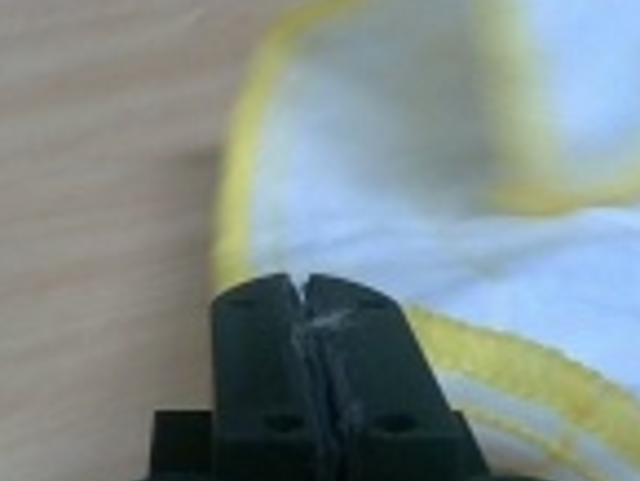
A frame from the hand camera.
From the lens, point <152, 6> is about 0.303 metres away.
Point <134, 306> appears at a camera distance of 0.213 metres.
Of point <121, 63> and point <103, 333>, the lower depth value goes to point <103, 333>.
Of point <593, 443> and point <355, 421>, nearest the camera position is point <355, 421>.
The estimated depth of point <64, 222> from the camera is 0.228 metres.
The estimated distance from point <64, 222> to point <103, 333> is 0.036 metres.
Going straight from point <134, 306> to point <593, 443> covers 0.104 metres.
